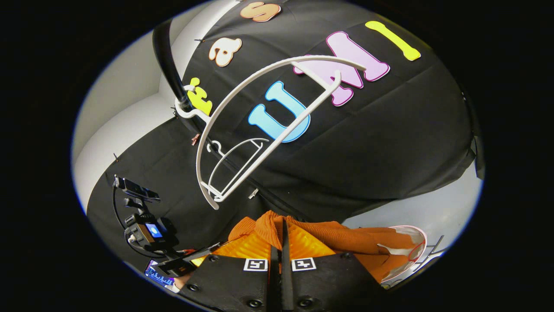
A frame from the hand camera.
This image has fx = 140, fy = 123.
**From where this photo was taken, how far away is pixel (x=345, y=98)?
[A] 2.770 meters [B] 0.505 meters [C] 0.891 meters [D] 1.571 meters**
B

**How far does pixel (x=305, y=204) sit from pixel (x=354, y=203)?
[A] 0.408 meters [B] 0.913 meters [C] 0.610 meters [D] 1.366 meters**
A

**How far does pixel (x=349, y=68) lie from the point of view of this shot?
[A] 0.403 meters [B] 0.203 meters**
A

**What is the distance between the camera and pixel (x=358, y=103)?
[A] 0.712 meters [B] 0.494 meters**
B

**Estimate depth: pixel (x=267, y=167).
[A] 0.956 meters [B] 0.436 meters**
A

